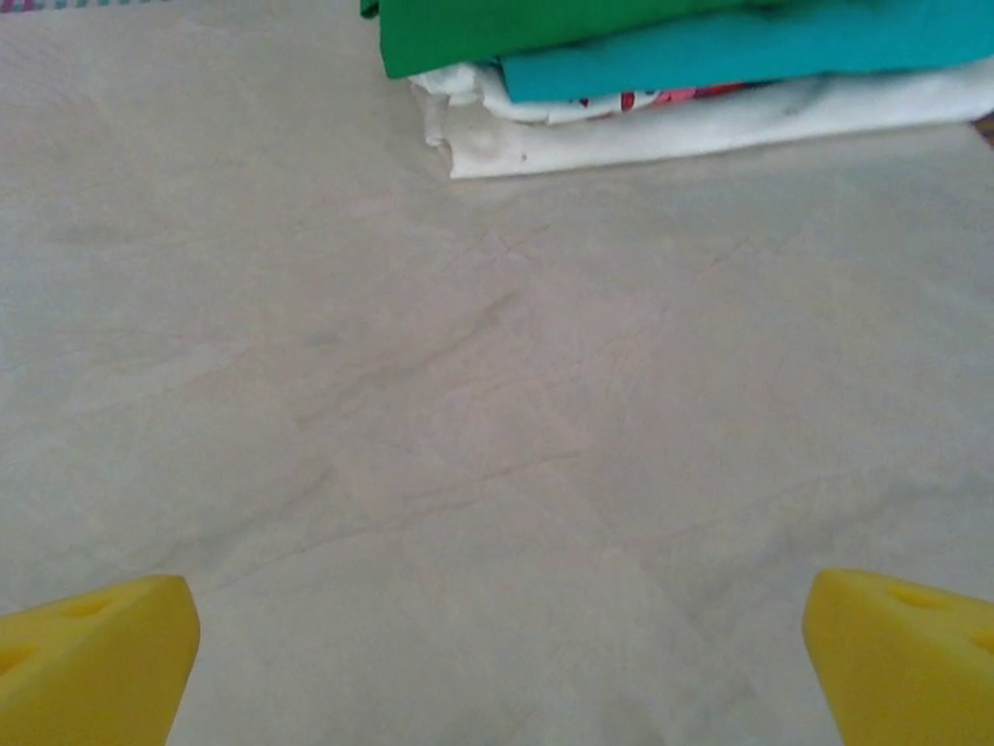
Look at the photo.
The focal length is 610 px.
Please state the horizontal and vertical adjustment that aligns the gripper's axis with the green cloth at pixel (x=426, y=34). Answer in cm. left by 3 cm and up by 9 cm
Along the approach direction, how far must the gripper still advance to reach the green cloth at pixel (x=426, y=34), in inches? 8 in
